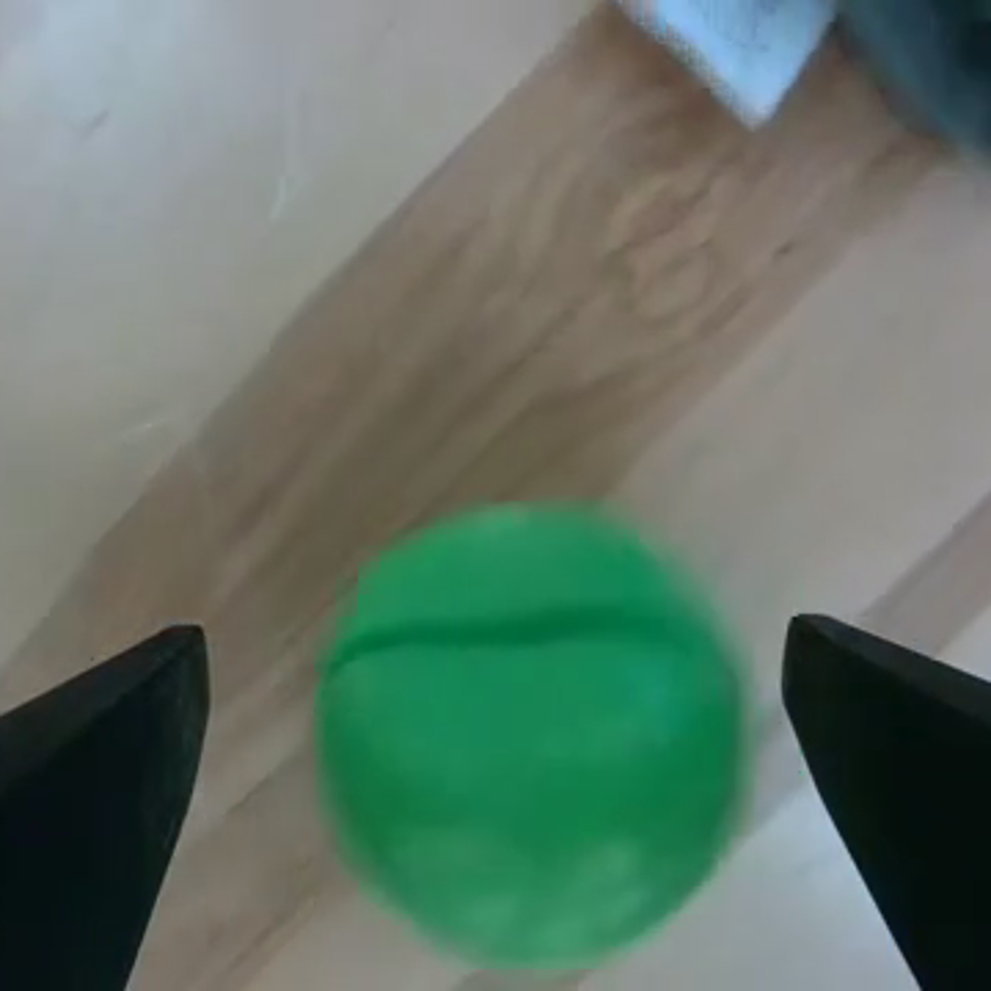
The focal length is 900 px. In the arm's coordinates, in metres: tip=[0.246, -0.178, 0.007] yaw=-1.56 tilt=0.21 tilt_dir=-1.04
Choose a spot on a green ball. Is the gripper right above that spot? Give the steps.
Green ball: pixel (532, 689)
Where the gripper would land: (493, 660)
Offset right in the picture ≈ -0.003 m
Offset up in the picture ≈ 0.008 m (as if seen from straight overhead; perspective puts the point's pixel below the landing spot)
Picture right, in the arm's axes = (cos(yaw), sin(yaw)) = (cos(-1.56), sin(-1.56)) = (0.011, -1.000)
Picture up, in the arm's axes = (-sin(yaw), cos(yaw)) = (1.000, 0.011)
Move = offset right × picture right + offset up × picture up = -0.003 × (0.011, -1.000) + 0.008 × (1.000, 0.011) = (0.008, 0.003) m
New position = tip + move = (0.246, -0.178) + (0.008, 0.003) = (0.254, -0.175) m
Length of the move = √(0.008² + 0.003²) = 0.009 m
Lined up (within 0.02 m)? 0.009 < 0.02, so yes
